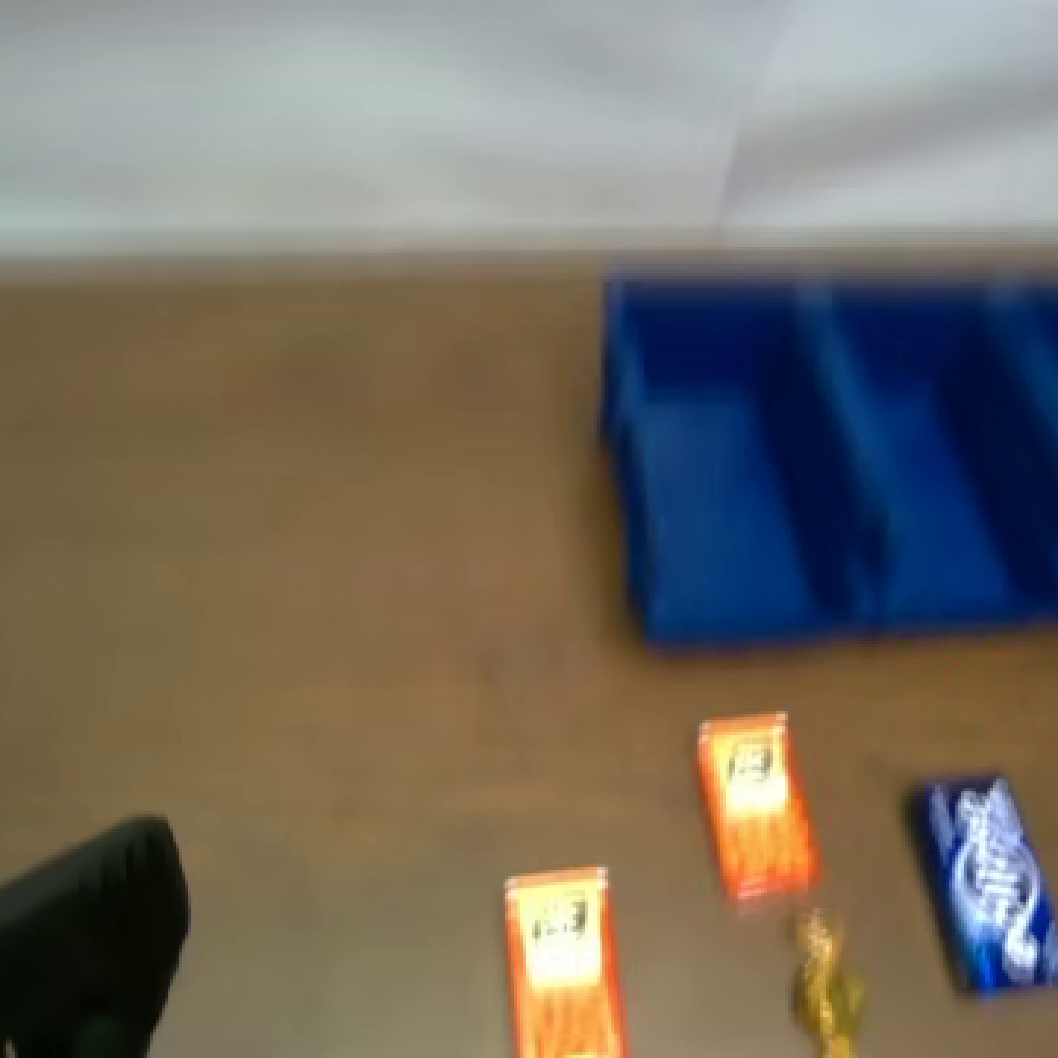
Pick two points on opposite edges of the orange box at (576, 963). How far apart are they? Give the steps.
Real span ≈ 3.8 cm
Endpoints: (509, 968), (615, 961)
Apparent span = √((615 - 509)² + (968 - 961)²) = 106 px
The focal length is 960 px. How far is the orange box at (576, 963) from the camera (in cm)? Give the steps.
Distance = focal length · real span / apparent span = 960 · 3.8 / 106 = 34.4 cm
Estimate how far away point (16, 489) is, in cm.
42.7
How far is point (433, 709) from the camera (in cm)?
39.1
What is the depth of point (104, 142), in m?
0.47
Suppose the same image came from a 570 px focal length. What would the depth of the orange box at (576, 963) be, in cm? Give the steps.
Distance = focal length · real span / apparent span = 570 · 3.8 / 106 = 20.4 cm
